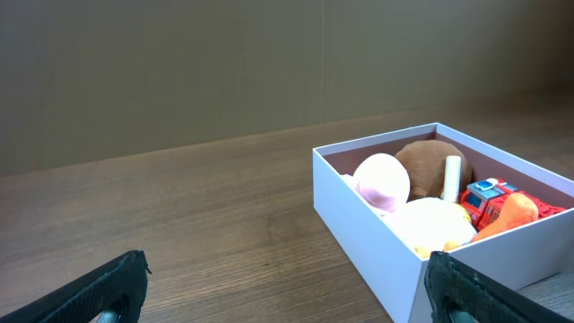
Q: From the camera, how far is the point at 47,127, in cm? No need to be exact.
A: Roughly 53 cm from the viewpoint.
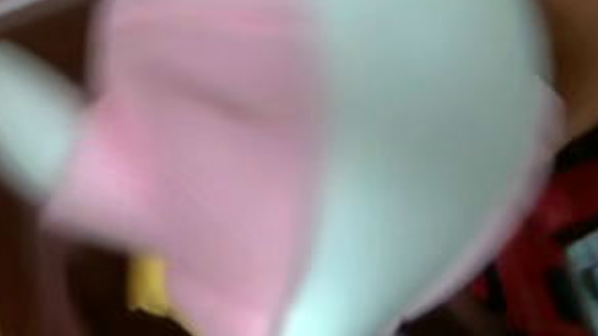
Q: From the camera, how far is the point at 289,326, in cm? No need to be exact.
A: Roughly 7 cm from the viewpoint.
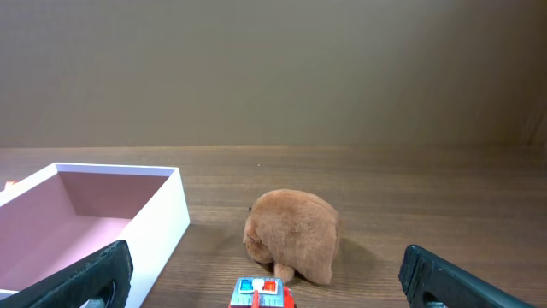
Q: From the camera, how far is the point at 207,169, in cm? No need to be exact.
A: Roughly 55 cm from the viewpoint.
